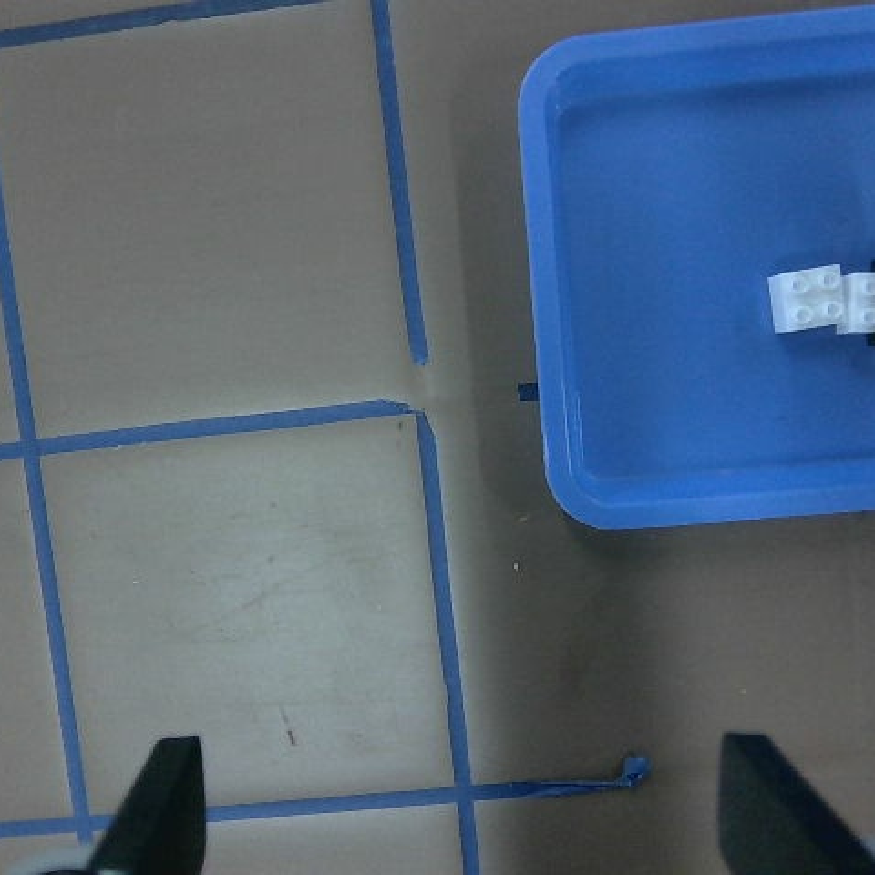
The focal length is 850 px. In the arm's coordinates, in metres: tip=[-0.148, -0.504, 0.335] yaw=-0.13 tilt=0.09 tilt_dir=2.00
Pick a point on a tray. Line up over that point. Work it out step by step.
Tray: at (700, 159)
Going straight down, the gripper lands at: (454, 515)
Error right in the picture: about 0.142 m
Error up in the picture: about 0.200 m
Picture right, in the arm's axes = (cos(yaw), sin(yaw)) = (cos(-0.13), sin(-0.13)) = (0.992, -0.130)
Picture up, in the arm's axes = (-sin(yaw), cos(yaw)) = (0.130, 0.992)
Move = error right * picture right + error up * picture up = 0.142 * (0.992, -0.130) + 0.200 * (0.130, 0.992) = (0.167, 0.180) m
Goal = tip + move = (-0.148, -0.504) + (0.167, 0.180) = (0.019, -0.324) m
Length of the move = sqrt(0.167^2 + 0.180^2) = 0.246 m
Already lined up (within 0.02 m)? 0.246 >= 0.02, so no
